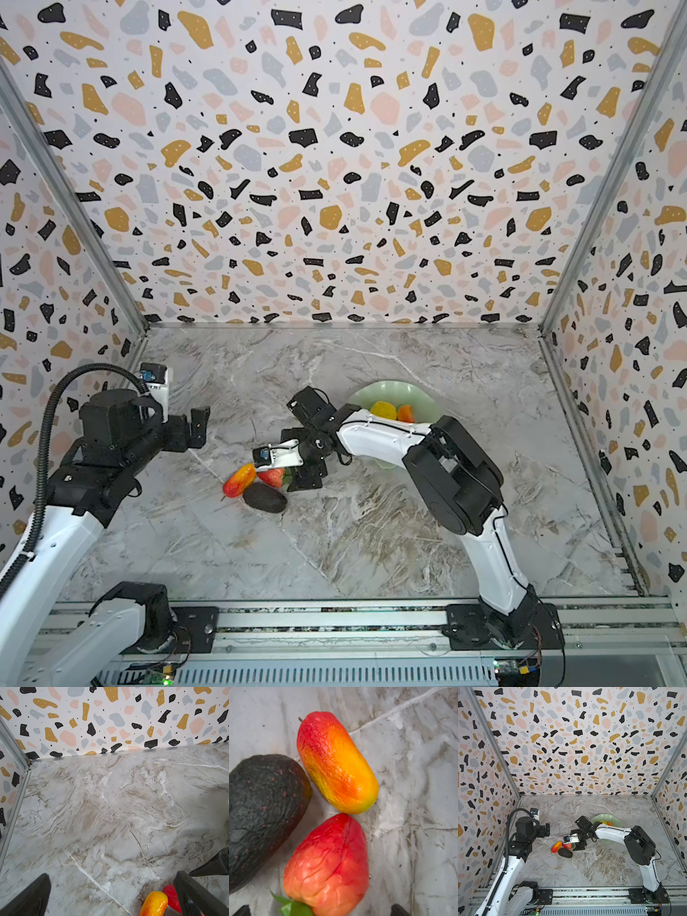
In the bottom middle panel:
the strawberry seen at column 326, row 869 offset left or right of the jaws = Right 0.004m.
jaw tip to the mango seen at column 336, row 761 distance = 0.092m.
three-part fingertip move to the avocado seen at column 247, row 824 = Left 0.037m, up 0.049m, forward 0.012m.
tool-frame up/down offset to the strawberry seen at column 326, row 869 = Up 0.026m.
lens-to-strawberry seen at column 326, row 869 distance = 0.087m.
